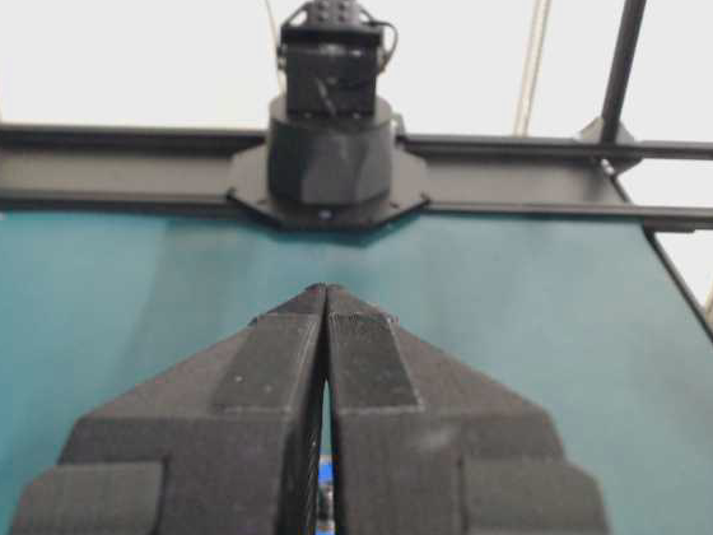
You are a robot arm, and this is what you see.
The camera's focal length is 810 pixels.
> please estimate depth for the spot at pixel column 181, row 27
That's 1177mm.
> Tell me how far into the scene the spot at pixel column 120, row 219 sits, measured from the camera.
It's about 752mm away.
> Nearer to camera: the spot at pixel column 278, row 164, or the spot at pixel column 282, row 331?
Going with the spot at pixel column 282, row 331.
> Distance from the spot at pixel column 181, row 27 to the spot at pixel column 282, row 331?
Just about 1126mm.
> Roughly how far is the spot at pixel column 278, row 164 from the spot at pixel column 120, row 219 in the actual scene?
Estimated: 156mm.
> Between the spot at pixel column 353, row 167 and the spot at pixel column 138, row 99, which is further from where the shot was taken?
It would be the spot at pixel column 138, row 99.
> Depth reading at the spot at pixel column 7, row 347?
Maybe 576mm.
